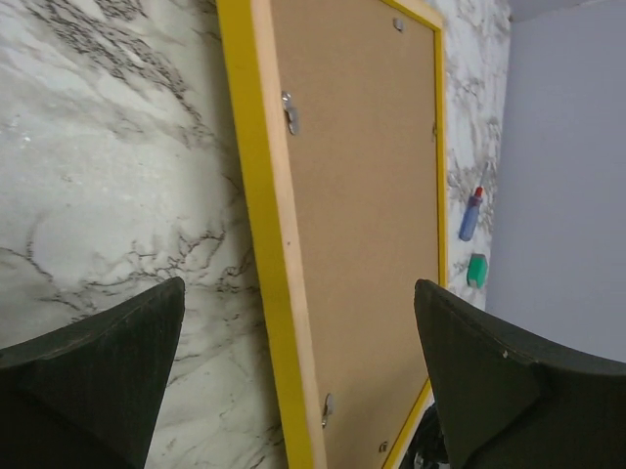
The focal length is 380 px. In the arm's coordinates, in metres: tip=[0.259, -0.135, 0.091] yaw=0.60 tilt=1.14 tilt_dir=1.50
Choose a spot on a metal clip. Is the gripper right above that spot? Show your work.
Metal clip: pixel (294, 131)
Going straight down, the gripper lands at: (176, 268)
Offset right in the image ~ 0.065 m
Offset up in the image ~ 0.075 m
Image right, in the arm's axes = (cos(yaw), sin(yaw)) = (cos(0.60), sin(0.60)) = (0.825, 0.565)
Image up, in the arm's axes = (-sin(yaw), cos(yaw)) = (-0.565, 0.825)
Move = offset right * image right + offset up * image up = 0.065 * (0.825, 0.565) + 0.075 * (-0.565, 0.825) = (0.011, 0.099) m
New position = tip + move = (0.259, -0.135) + (0.011, 0.099) = (0.270, -0.036) m
Length of the move = sqrt(0.011**2 + 0.099**2) = 0.100 m
Lined up (within 0.02 m)? 0.100 >= 0.02, so no
